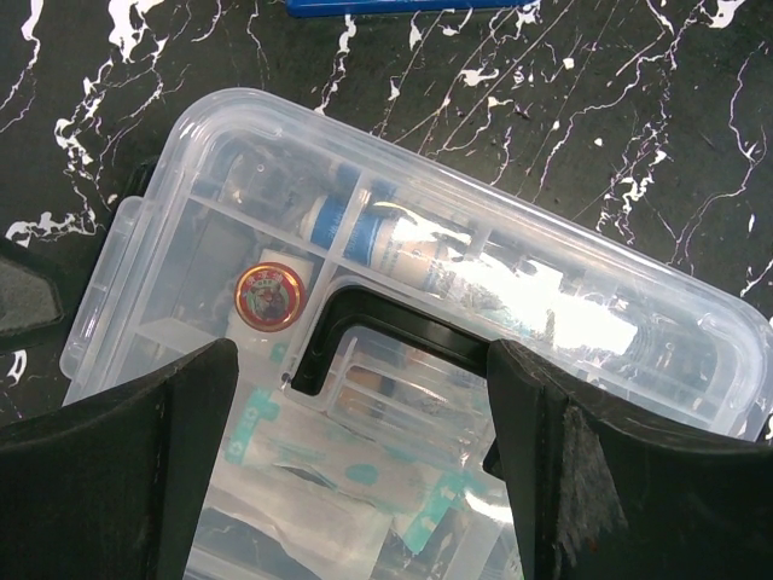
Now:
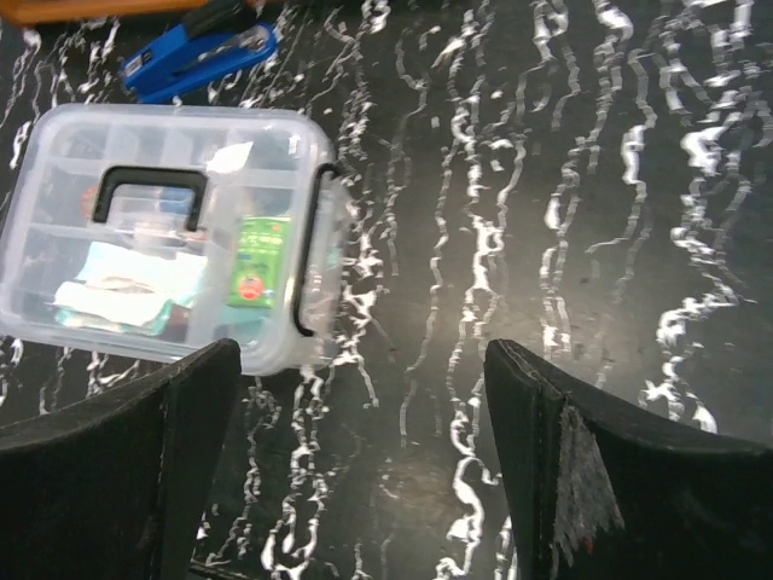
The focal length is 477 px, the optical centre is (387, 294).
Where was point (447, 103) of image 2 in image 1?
out of view
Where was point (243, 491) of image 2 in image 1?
out of view
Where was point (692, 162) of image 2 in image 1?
out of view
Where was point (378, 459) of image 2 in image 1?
out of view
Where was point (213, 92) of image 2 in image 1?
[416, 32]
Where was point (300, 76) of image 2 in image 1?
[569, 62]
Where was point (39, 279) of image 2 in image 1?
hidden
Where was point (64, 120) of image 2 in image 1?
[250, 129]
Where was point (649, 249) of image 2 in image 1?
out of view
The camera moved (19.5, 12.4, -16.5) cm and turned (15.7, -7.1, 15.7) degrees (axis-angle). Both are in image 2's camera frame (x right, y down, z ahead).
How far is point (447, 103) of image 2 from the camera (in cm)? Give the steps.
In image 1: out of view, so can't triangulate
Depth ≈ 42.6 cm
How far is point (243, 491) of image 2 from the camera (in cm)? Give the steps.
In image 1: out of view, so can't triangulate
Depth ≈ 39.6 cm
